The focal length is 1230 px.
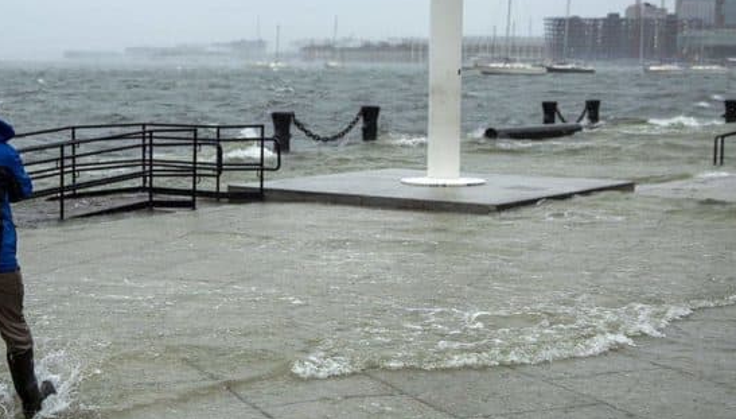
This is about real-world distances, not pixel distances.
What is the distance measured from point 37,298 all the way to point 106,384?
296 centimetres

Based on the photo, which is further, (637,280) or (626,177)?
(626,177)

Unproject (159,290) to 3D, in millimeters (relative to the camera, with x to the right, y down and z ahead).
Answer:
(-1723, 668, 10077)

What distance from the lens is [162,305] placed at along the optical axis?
941cm

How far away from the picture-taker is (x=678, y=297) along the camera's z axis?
10.00 meters

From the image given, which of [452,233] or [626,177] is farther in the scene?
[626,177]

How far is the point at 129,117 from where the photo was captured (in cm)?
6726

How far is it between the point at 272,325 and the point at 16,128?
4665cm

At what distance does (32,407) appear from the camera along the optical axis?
6.30m

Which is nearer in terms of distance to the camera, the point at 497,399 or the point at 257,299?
the point at 497,399

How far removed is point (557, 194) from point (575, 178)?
3706mm

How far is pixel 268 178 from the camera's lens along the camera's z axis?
22315 millimetres

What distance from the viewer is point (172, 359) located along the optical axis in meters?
7.65

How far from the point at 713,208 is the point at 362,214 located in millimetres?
4676

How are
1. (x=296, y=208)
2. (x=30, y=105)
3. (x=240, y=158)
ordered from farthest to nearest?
1. (x=30, y=105)
2. (x=240, y=158)
3. (x=296, y=208)

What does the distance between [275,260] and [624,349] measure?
4.36 metres

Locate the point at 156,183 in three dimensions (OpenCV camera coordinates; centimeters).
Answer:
(-379, -46, 2189)

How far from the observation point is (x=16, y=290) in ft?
19.9

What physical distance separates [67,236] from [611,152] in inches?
742

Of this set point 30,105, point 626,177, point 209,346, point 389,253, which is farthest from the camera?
point 30,105

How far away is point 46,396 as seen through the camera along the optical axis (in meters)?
6.49

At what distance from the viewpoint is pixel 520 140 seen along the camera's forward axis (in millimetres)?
35146

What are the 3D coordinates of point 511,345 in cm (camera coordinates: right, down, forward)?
(93, 88, 809)
